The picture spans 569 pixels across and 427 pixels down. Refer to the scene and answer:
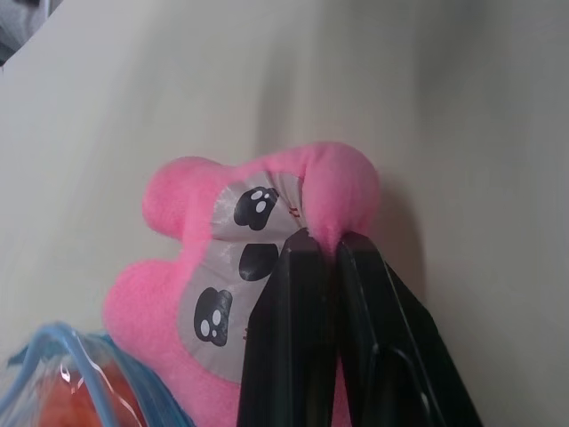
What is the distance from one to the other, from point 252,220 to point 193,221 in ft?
0.095

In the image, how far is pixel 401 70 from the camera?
0.533 ft

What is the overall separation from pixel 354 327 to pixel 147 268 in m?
0.098

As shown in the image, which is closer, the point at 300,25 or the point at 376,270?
the point at 376,270

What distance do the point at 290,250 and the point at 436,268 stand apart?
6.6 cm

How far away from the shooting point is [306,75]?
0.196 m

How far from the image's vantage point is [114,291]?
14.0 cm

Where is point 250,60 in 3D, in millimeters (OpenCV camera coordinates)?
(-23, -102, 230)

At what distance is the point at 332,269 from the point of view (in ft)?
0.269

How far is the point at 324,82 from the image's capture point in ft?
0.614

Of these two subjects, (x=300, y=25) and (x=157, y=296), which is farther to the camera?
(x=300, y=25)

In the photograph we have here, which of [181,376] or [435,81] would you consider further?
[435,81]

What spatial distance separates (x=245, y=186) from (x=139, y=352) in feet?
0.231

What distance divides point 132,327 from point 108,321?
1.9cm

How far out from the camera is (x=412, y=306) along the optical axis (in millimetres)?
66

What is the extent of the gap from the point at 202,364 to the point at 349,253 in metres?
0.058

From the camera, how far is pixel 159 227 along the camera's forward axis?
14.6 centimetres

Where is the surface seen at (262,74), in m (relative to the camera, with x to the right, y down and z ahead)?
(-0.014, -0.088, 0.217)

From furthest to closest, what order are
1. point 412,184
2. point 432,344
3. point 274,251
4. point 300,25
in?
point 300,25
point 412,184
point 274,251
point 432,344

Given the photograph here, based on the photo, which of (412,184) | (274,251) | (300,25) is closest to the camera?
(274,251)

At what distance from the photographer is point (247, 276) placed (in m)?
0.098

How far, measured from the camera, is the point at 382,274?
0.071 m

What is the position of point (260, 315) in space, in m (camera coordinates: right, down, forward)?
(-0.005, 0.019, 0.067)
